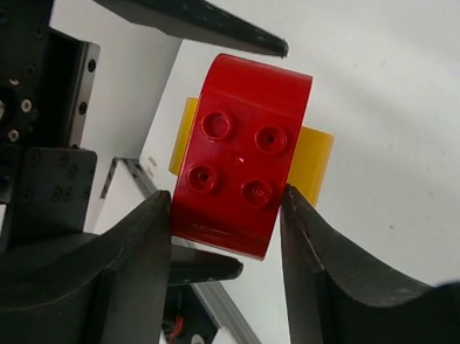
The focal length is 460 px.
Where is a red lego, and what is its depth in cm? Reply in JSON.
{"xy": [253, 102], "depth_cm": 13.6}
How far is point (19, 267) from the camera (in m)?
0.147
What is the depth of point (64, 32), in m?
0.716
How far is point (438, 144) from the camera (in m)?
0.390
